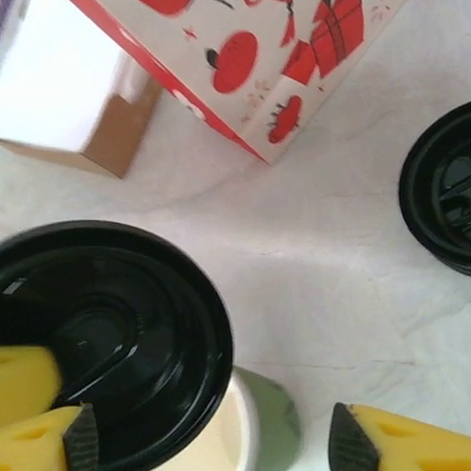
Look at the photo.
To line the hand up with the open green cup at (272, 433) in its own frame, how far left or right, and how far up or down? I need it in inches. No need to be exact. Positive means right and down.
(1, 5)
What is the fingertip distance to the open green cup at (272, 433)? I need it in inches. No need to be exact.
7
